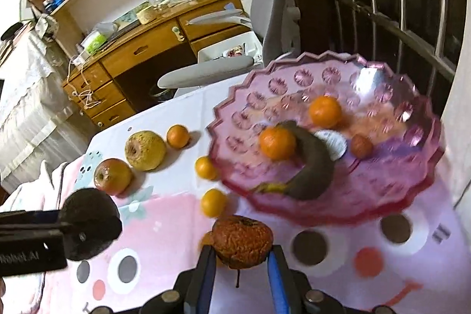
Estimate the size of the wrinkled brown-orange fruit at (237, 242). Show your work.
Actual span: about 2.8 cm
Endpoints: (223, 264), (253, 219)
Span in the image = sqrt((253 - 223)^2 + (264 - 219)^2) = 54 px
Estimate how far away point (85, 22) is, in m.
1.08
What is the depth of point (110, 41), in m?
0.99
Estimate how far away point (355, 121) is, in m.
0.29
